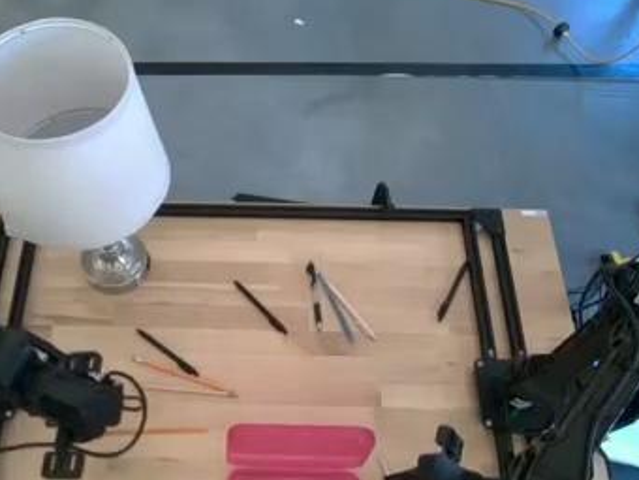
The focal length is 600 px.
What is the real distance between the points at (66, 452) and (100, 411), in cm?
11.7
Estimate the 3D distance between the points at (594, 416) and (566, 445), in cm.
4.3
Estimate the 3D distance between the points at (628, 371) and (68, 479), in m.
0.678
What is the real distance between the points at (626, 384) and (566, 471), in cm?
11.4
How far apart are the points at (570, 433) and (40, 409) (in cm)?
62.4
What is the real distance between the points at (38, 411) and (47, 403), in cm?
5.7
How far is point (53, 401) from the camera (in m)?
0.705
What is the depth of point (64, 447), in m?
0.803
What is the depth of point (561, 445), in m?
0.664
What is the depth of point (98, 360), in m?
0.860
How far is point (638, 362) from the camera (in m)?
0.644
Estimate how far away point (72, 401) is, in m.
0.681
